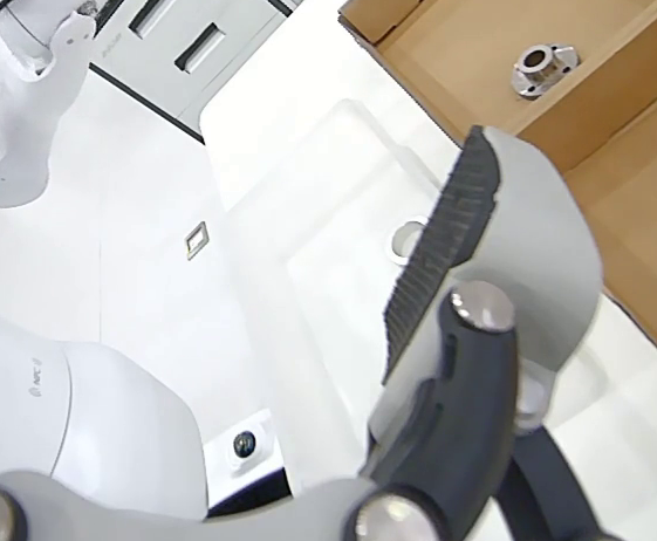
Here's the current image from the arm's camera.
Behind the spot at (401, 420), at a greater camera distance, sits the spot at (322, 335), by 49.2 centimetres.
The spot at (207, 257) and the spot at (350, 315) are 155.1 centimetres apart.
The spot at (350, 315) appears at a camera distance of 56.4 centimetres.
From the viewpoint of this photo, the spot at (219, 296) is 191.2 centimetres away.
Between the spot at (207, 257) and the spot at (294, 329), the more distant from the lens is the spot at (207, 257).
